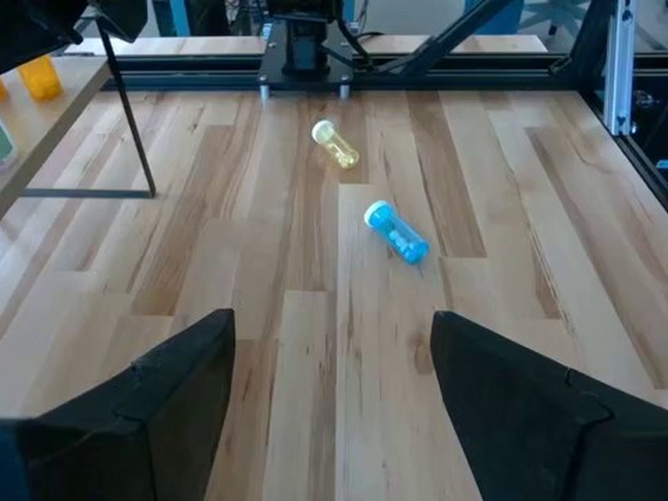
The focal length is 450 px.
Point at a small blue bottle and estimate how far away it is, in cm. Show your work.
Position in the image: (407, 242)
Edge pixels: (370, 206), (423, 258)
Apparent size = √((423 − 370)² + (258 − 206)²) = 74 px
Real size ≈ 6.7 cm
Depth = focal length × real size ÷ apparent size = 450 × 6.7 ÷ 74 = 40.7 cm
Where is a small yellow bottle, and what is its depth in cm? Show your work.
Position in the image: (323, 132)
Edge pixels: (316, 124), (355, 163)
Apparent size = √((355 − 316)² + (163 − 124)²) = 55 px
Real size ≈ 6.5 cm
Depth = focal length × real size ÷ apparent size = 450 × 6.5 ÷ 55 = 53.2 cm
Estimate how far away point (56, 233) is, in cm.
44.3
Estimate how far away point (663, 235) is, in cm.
41.2
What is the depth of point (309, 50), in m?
0.59
